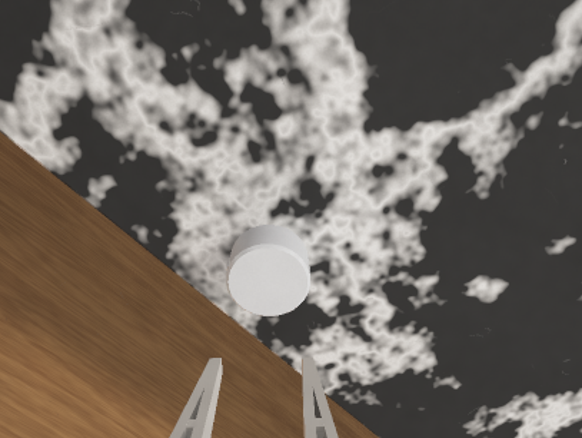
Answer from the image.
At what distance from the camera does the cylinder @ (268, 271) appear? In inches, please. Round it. 7in.
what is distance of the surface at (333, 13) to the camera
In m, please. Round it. 0.15m.
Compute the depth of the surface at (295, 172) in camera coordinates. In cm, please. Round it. 17cm.
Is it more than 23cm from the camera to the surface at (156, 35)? No.
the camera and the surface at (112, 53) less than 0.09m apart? No.
